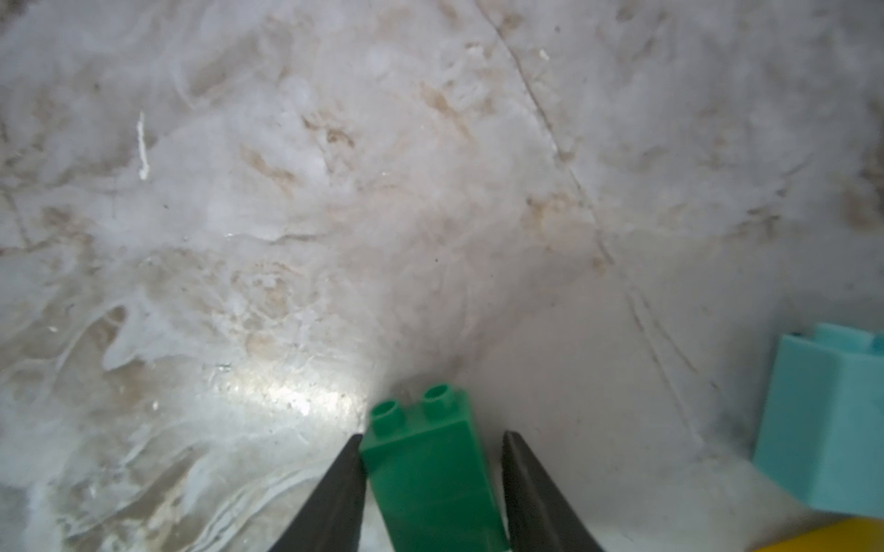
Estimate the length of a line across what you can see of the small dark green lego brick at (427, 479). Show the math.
True size: about 3.2 cm
Opposite edges: (373, 495), (486, 463)
Apparent size = sqrt((486 - 373)^2 + (495 - 463)^2) = 117 px
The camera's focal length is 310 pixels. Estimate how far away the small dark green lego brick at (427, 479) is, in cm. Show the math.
Distance from the camera = focal length * true size / apparent size = 310 * 3.2 / 117 = 8.5 cm
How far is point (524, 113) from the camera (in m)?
0.087
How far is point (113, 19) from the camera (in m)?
0.089
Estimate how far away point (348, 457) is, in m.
0.083
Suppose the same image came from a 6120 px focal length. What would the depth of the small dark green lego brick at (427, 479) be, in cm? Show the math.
Distance from the camera = focal length * true size / apparent size = 6120 * 3.2 / 117 = 167.4 cm
